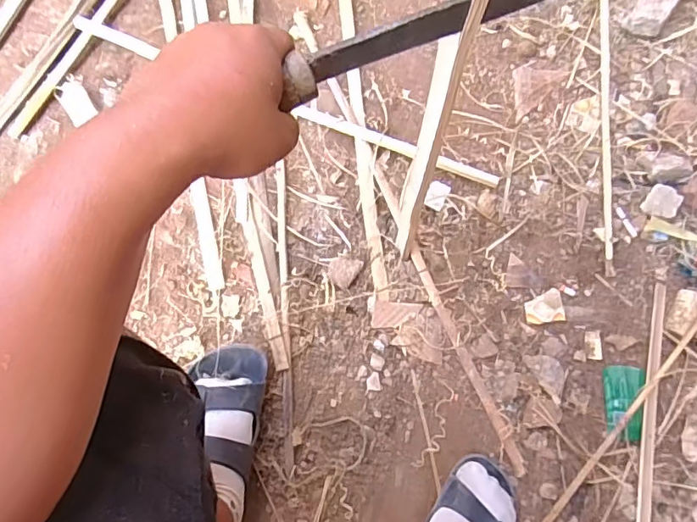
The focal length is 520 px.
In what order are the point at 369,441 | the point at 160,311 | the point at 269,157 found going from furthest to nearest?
the point at 160,311, the point at 369,441, the point at 269,157

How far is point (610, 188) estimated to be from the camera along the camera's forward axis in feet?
2.762

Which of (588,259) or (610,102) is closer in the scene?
(588,259)

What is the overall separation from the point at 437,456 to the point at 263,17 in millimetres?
797

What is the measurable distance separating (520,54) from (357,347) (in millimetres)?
621

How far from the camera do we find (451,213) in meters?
0.834

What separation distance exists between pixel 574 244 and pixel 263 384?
0.517 meters

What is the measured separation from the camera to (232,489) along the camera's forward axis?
612 mm

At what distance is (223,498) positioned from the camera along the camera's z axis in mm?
589

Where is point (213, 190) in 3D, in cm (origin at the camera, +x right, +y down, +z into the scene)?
(-21.0, -11.0, 81.3)

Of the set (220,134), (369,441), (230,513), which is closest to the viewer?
(220,134)

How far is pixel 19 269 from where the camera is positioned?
22.2cm

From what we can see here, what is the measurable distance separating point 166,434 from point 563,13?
101.1 centimetres

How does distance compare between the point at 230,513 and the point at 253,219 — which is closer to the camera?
the point at 230,513

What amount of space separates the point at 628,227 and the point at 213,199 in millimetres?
652

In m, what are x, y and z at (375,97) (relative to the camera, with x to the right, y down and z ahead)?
(0.046, -0.279, 0.895)

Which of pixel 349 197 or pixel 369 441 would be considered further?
pixel 349 197

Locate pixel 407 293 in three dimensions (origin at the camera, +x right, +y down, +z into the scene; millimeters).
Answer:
(86, 48, 765)

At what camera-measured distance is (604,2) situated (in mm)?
939

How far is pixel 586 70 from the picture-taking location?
36.61 inches

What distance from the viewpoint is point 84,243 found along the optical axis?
23.2 centimetres

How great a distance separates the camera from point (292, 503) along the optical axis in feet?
2.194

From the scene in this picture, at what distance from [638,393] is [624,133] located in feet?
1.418
